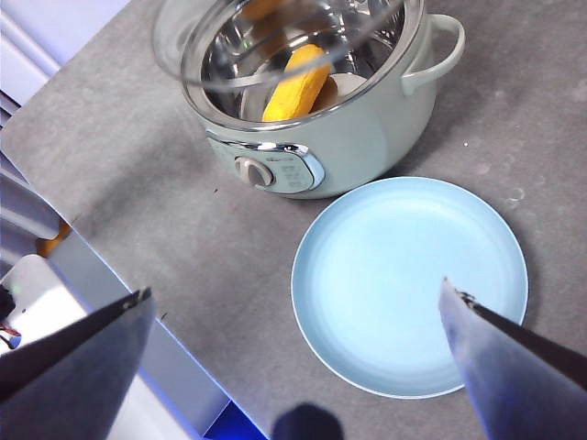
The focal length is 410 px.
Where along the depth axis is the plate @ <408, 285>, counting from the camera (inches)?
15
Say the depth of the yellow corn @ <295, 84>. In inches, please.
17
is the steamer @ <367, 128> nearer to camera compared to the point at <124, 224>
Yes.
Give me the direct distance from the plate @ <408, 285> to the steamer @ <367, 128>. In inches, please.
6
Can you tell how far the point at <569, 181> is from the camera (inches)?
15
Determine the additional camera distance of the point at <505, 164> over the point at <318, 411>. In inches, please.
2
